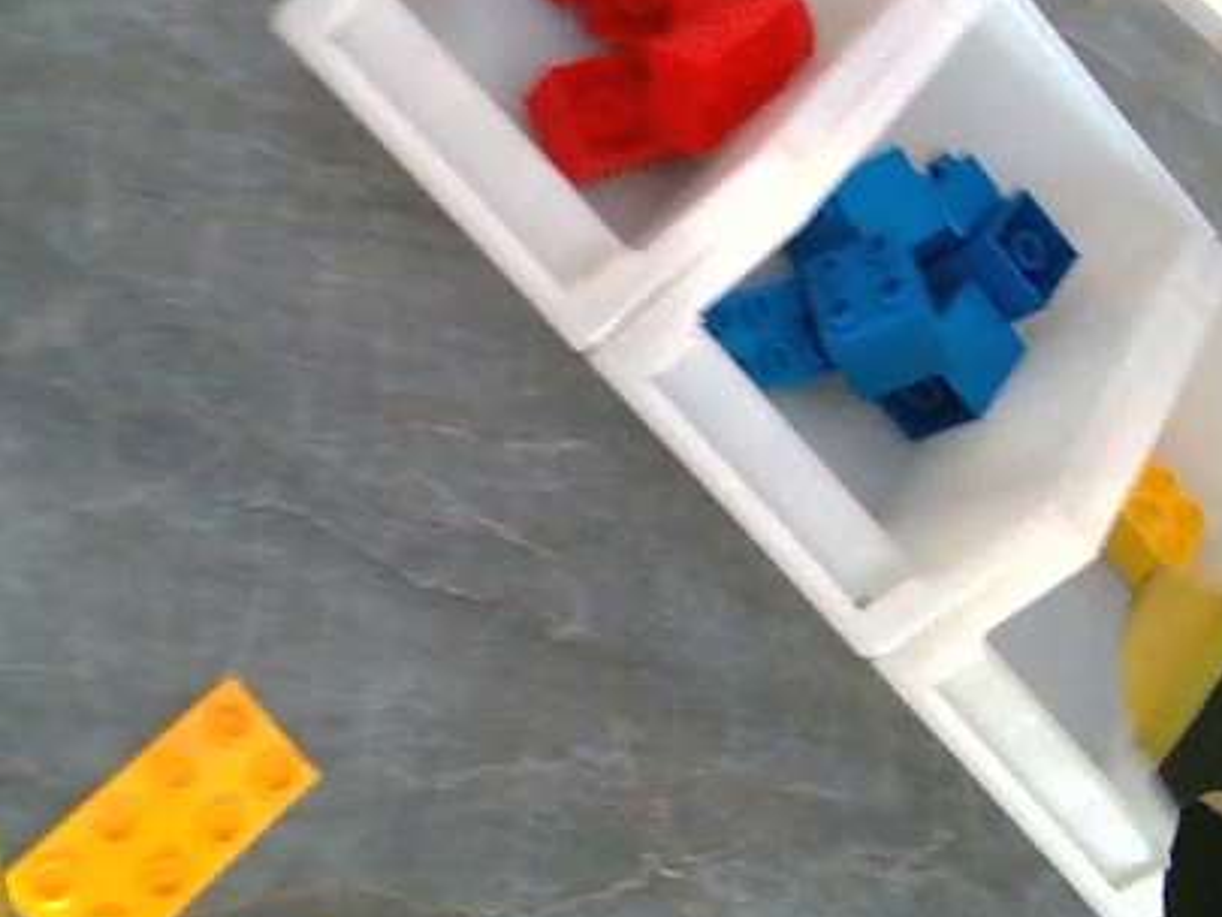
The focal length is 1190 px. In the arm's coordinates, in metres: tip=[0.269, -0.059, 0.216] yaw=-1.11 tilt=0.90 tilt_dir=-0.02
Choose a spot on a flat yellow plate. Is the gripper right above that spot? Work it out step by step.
Flat yellow plate: at (158, 828)
Going straight down, the gripper lands at: (137, 829)
Error right in the picture ≈ 0.004 m
Error up in the picture ≈ 0.000 m
Picture right, in the arm's axes = (cos(yaw), sin(yaw)) = (cos(-1.11), sin(-1.11)) = (0.445, -0.896)
Picture up, in the arm's axes = (-sin(yaw), cos(yaw)) = (0.896, 0.445)
Move = error right · picture right + error up · picture up = 0.004 · (0.445, -0.896) + 0.000 · (0.896, 0.445) = (0.002, -0.004) m
New position = tip + move = (0.269, -0.059) + (0.002, -0.004) = (0.271, -0.063) m
Distance to move = √(0.002² + (-0.004)²) = 0.004 m
Lined up (within 0.02 m)? 0.004 < 0.02, so yes
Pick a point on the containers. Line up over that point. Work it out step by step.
Containers: at (472, 149)
Going straight down, the gripper lands at: (137, 829)
Error right in the picture ≈ 0.062 m
Error up in the picture ≈ 0.168 m
Picture right, in the arm's axes = (cos(yaw), sin(yaw)) = (cos(-1.11), sin(-1.11)) = (0.445, -0.896)
Picture up, in the arm's axes = (-sin(yaw), cos(yaw)) = (0.896, 0.445)
Move = error right · picture right + error up · picture up = 0.062 · (0.445, -0.896) + 0.168 · (0.896, 0.445) = (0.178, 0.019) m
New position = tip + move = (0.269, -0.059) + (0.178, 0.019) = (0.447, -0.040) m
Distance to move = √(0.178² + 0.019²) = 0.179 m
Lined up before moving (within 0.02 m)? 0.179 ≥ 0.02, so no
